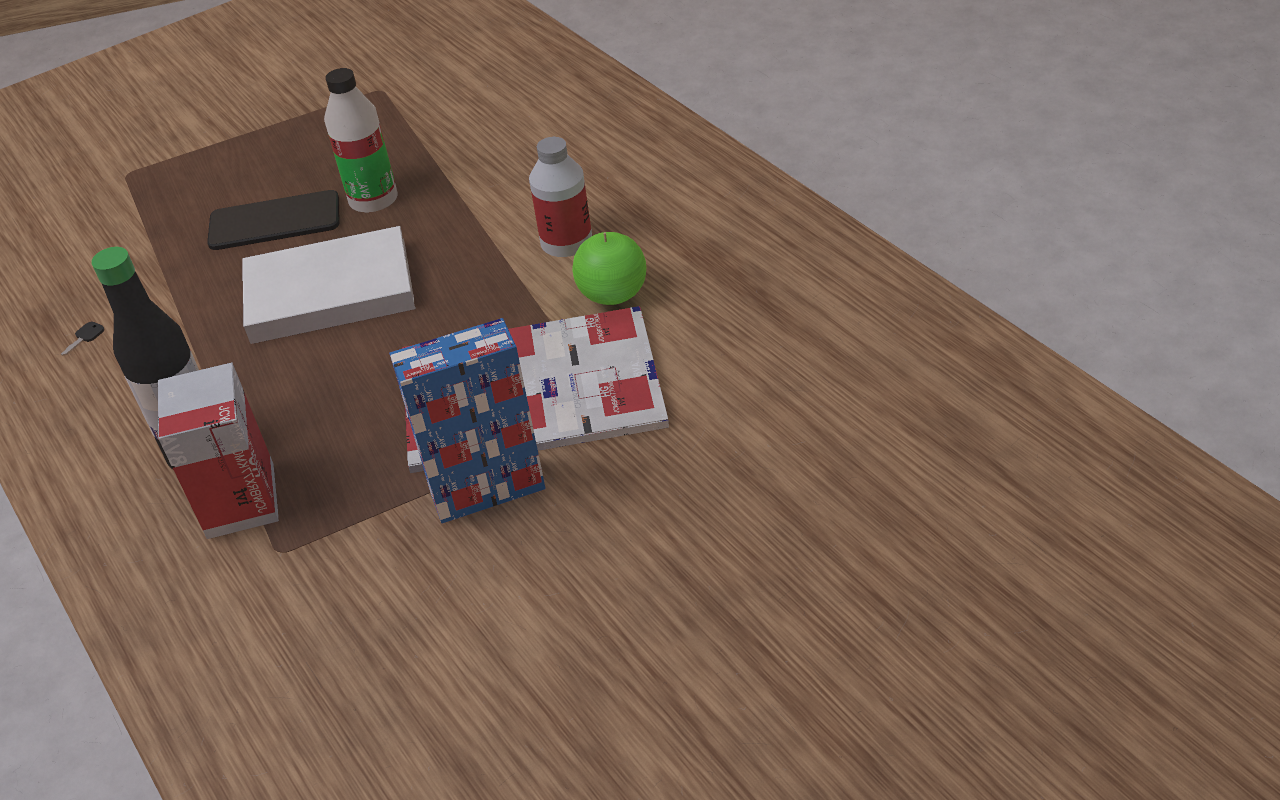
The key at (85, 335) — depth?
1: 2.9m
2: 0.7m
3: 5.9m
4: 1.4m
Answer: 4: 1.4m
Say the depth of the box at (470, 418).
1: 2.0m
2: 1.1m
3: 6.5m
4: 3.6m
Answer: 2: 1.1m
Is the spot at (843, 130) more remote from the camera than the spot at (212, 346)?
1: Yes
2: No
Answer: 1: Yes
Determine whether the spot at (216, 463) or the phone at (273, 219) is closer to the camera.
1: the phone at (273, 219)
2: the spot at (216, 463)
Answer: 2: the spot at (216, 463)
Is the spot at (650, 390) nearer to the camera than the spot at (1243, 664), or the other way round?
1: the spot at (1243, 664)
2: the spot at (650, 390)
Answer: 1: the spot at (1243, 664)
